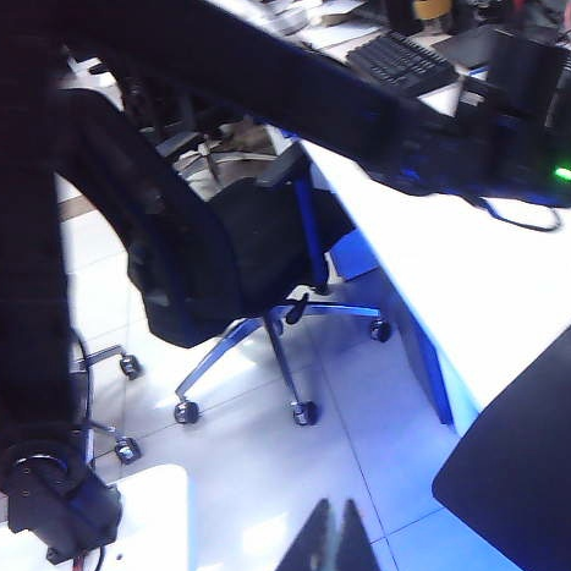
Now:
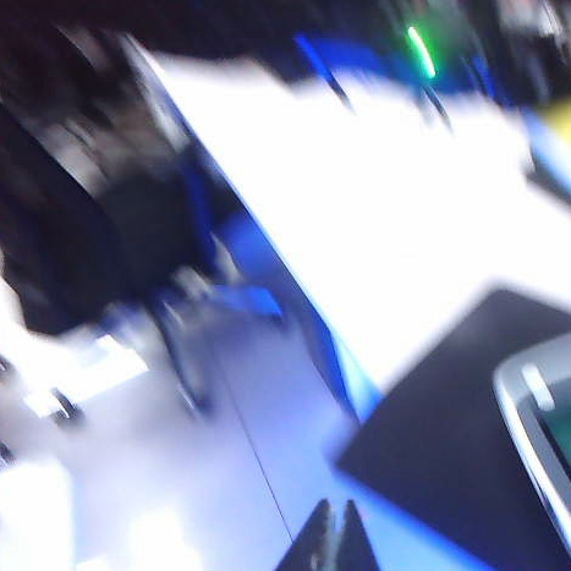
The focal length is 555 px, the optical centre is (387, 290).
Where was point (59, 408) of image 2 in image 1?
[180, 407]
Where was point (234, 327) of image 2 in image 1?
[338, 335]
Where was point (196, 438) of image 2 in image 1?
[301, 442]
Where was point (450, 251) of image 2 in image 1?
[562, 263]
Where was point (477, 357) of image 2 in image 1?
out of view
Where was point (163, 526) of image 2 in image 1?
[270, 526]
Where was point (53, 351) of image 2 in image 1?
[177, 353]
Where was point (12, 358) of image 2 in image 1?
[140, 357]
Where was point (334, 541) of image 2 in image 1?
on the gripper
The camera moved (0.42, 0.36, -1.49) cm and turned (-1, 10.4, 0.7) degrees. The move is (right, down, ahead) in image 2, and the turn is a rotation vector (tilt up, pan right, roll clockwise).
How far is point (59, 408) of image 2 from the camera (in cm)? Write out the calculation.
Match in image 1: (180, 407)
Lens distortion: small
Corrected for the turn = (180, 407) rotated by (1, -10.4, -0.7) degrees = (58, 410)
Shift in y = 410 - 408 = 2 px, too small to triangulate
Depth by eye ≈ 148.6 cm
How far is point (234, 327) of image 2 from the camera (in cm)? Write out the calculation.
Match in image 1: (338, 335)
Lens distortion: small
Corrected for the turn = (338, 335) rotated by (1, -10.4, -0.7) degrees = (234, 328)
Shift in y = 328 - 327 = 1 px, too small to triangulate
Depth by eye ≈ 171.6 cm
